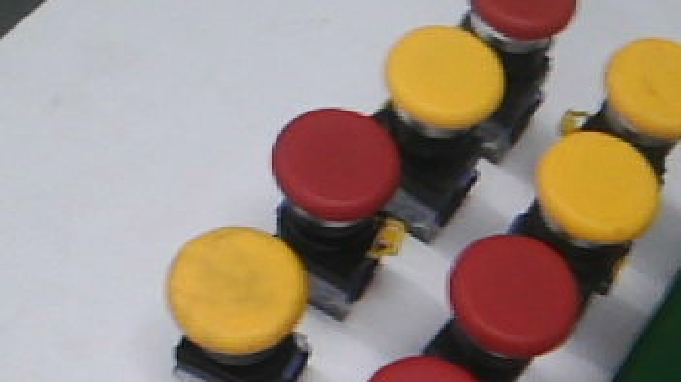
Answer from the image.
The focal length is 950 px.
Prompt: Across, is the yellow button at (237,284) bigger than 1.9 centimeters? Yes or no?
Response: Yes

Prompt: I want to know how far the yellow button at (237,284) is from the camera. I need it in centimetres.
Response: The distance from the camera to the yellow button at (237,284) comes out to 25.9 centimeters.

